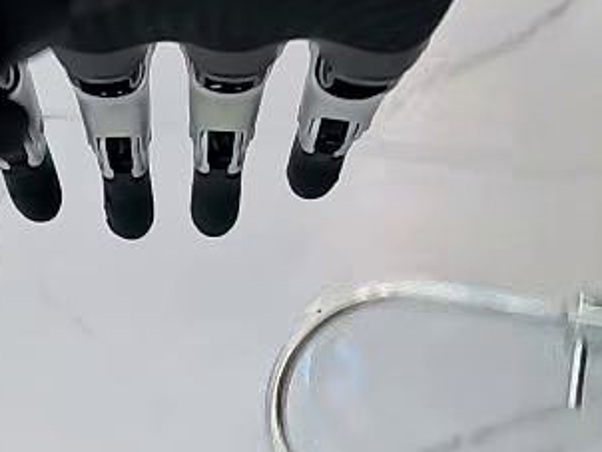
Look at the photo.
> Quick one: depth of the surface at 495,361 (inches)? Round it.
24 inches
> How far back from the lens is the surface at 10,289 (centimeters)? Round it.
71 centimeters
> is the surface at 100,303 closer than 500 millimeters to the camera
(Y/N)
N
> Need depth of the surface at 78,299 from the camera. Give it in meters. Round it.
0.69 meters
